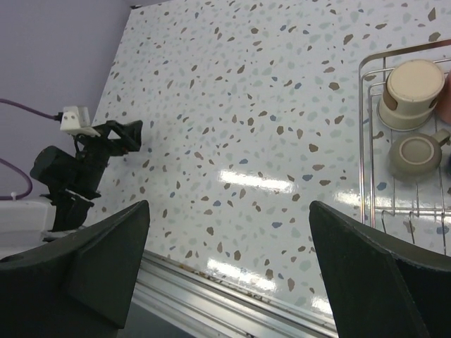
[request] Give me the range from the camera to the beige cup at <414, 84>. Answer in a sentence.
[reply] The estimated depth of the beige cup at <414, 84> from the camera is 35.8cm.
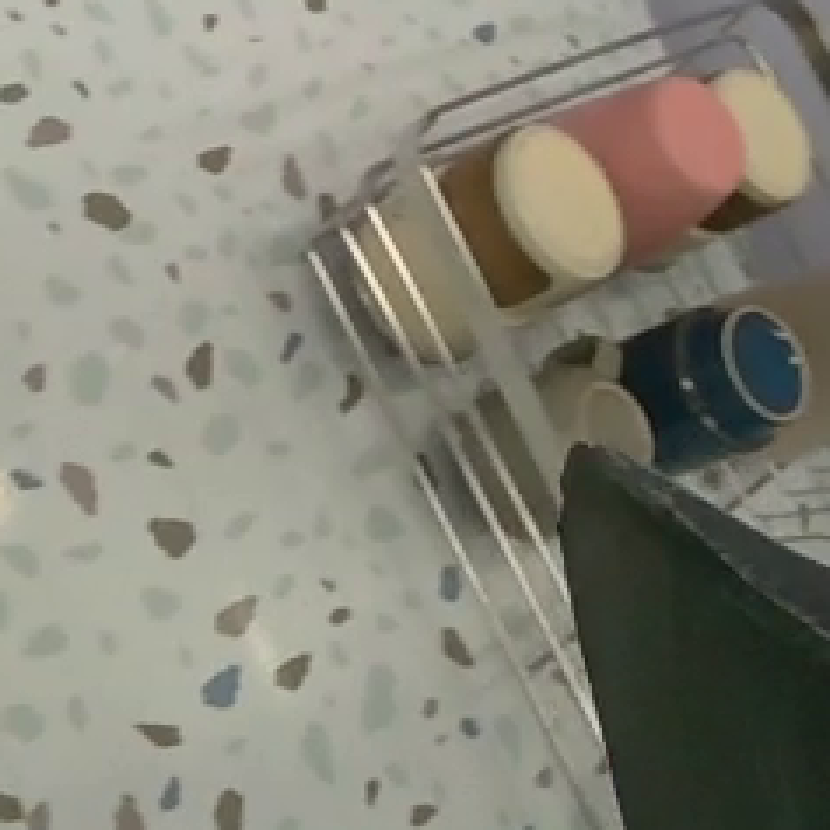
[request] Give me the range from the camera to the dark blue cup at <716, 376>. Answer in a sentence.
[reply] The estimated depth of the dark blue cup at <716, 376> from the camera is 54.8cm.
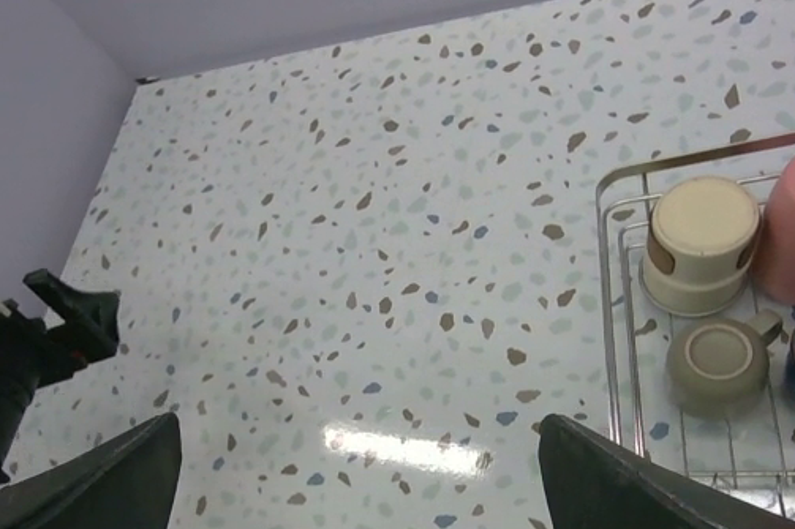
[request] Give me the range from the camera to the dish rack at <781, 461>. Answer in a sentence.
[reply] The estimated depth of the dish rack at <781, 461> from the camera is 43.9cm.
